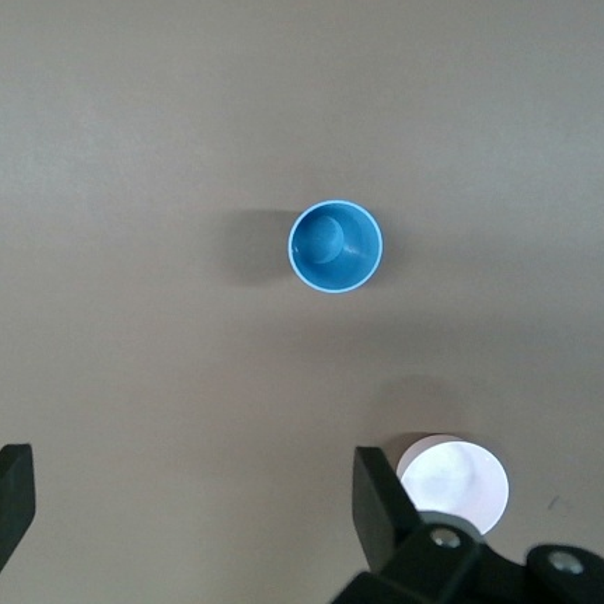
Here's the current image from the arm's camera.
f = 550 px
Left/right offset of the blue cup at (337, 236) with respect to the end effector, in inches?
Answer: right by 4.9 in
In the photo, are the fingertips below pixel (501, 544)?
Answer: no
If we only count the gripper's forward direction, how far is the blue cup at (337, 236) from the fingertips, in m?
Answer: 0.415 m
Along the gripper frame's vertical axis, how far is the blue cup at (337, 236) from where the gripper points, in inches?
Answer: up by 2.6 in
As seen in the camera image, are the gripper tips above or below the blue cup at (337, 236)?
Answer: below
